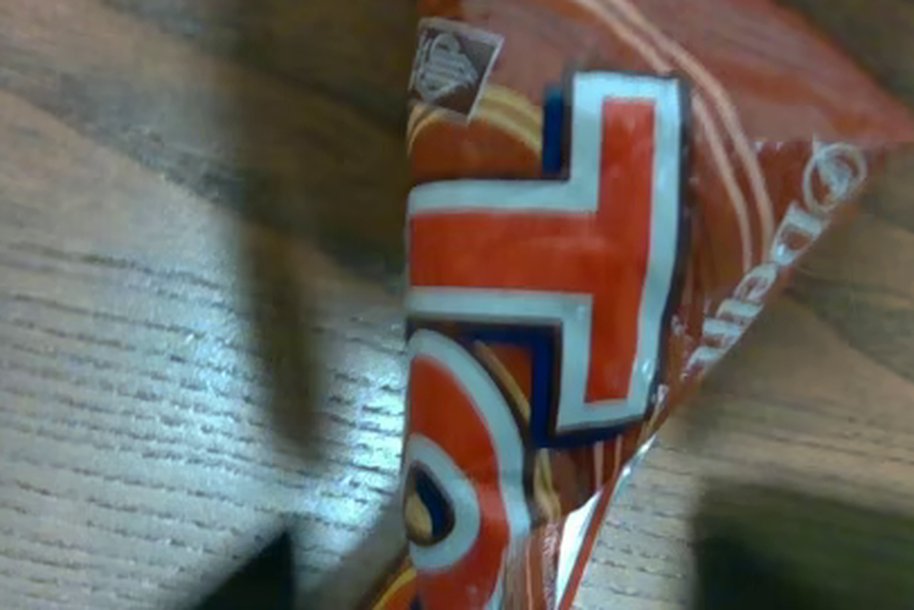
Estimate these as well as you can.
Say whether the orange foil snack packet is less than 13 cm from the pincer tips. yes
